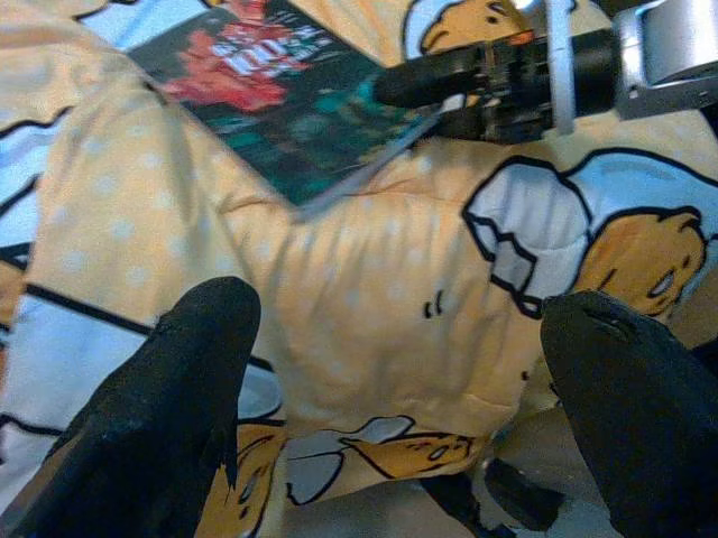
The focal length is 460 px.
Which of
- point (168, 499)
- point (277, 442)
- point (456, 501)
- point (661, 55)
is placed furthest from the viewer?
point (456, 501)

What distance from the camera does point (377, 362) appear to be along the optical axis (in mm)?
345

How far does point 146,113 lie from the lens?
29.5 cm

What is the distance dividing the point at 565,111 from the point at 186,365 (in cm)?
25.9

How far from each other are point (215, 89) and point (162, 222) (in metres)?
0.128

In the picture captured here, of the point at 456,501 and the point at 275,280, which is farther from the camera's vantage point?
the point at 456,501

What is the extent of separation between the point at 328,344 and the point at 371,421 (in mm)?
153

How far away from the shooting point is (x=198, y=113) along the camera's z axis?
319mm

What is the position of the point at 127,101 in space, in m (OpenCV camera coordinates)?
(-0.153, -0.110, 0.297)

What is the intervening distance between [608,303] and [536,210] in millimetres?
251

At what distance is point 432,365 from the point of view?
366 millimetres

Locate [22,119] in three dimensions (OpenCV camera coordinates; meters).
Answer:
(-0.204, -0.091, 0.275)

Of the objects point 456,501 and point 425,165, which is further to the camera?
point 456,501

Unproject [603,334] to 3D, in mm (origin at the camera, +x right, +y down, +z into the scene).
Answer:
(42, 11, 81)

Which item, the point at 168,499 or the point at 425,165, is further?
the point at 425,165

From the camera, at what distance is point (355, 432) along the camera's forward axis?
0.449 m

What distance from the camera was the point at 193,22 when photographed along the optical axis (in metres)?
0.368

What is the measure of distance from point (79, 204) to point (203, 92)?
0.130 meters

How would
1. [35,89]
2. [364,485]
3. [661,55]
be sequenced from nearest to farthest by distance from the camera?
[661,55] < [35,89] < [364,485]

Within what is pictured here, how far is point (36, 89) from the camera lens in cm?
29.7

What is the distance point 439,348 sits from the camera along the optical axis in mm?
350

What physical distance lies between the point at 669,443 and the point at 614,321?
24 mm

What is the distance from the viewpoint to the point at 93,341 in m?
0.239
